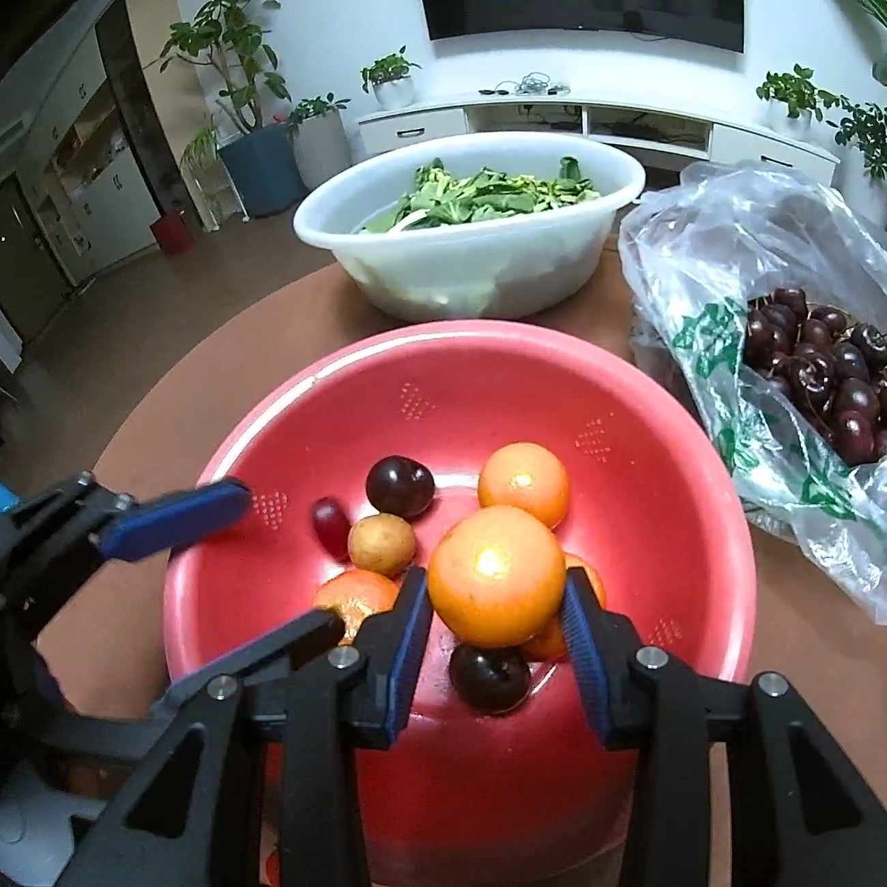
Is the 8 centimetres finger gap wide enough to fit the orange @ 497,574? Return a boolean.
=> true
To reach the orange @ 497,574 in this image, which way should the white bowl @ 516,266 go vertically?
=> down
The red bowl @ 474,799 doesn't move. Which direction in the frame, up or down, does the white bowl @ 516,266 have to travel to reach it?
=> down
Seen from the camera, does the white bowl @ 516,266 have to move closer or farther to get over to the red bowl @ 474,799?
=> closer
The white bowl @ 516,266 is where the dark cherry @ 489,679 needs to go. Does it have to move closer to the camera or farther from the camera?
=> farther
Which way, closer to the camera or farther from it, must the white bowl @ 516,266 be carried to arrive at the orange @ 497,574?
=> closer
Does the white bowl @ 516,266 need to move down or up in the image so that it reaches the dark cherry @ 489,679?
=> down
